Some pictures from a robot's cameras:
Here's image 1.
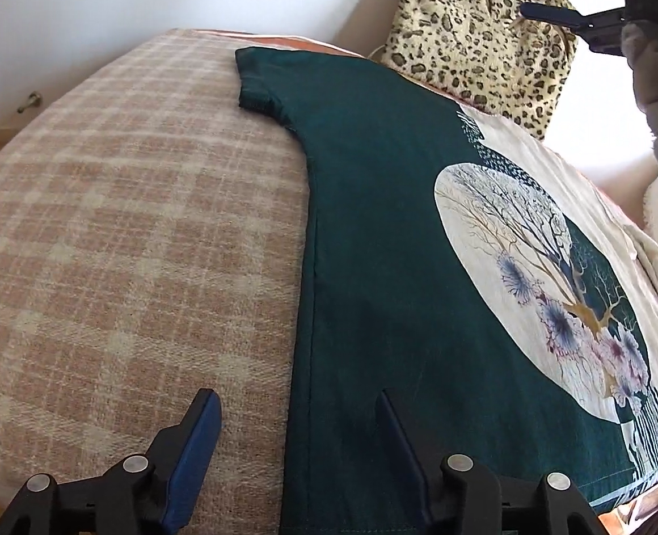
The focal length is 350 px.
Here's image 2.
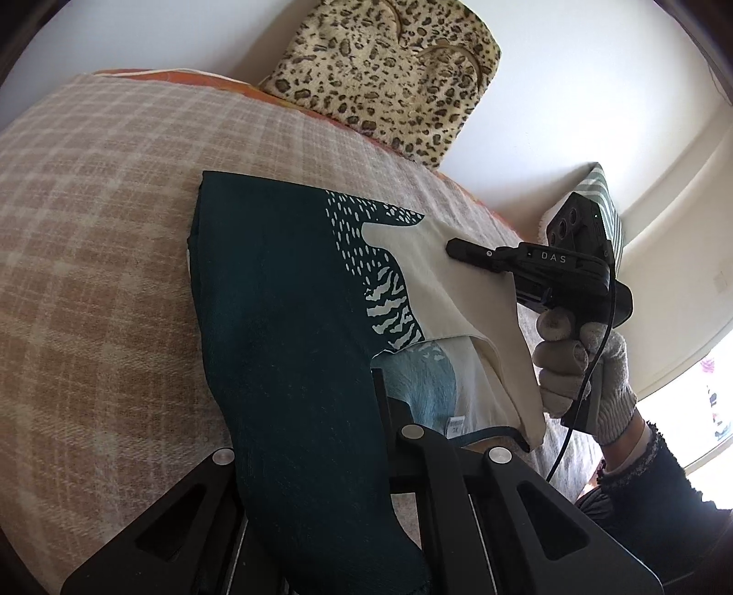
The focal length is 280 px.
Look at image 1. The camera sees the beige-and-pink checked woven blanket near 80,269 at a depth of 13.5 cm.
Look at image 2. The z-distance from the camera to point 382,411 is 8.5 cm.
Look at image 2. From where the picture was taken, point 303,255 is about 15.2 cm away.
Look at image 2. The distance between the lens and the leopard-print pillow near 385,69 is 36.1 cm.
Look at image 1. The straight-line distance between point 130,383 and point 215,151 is 16.1 cm.
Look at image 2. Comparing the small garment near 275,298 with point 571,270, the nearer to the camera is the small garment near 275,298.
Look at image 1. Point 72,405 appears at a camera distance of 9.8 cm.
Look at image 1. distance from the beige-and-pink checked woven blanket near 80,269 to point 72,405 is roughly 6.7 cm
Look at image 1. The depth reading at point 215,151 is 21.7 cm.
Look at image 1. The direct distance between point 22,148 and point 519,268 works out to 38.6 cm.
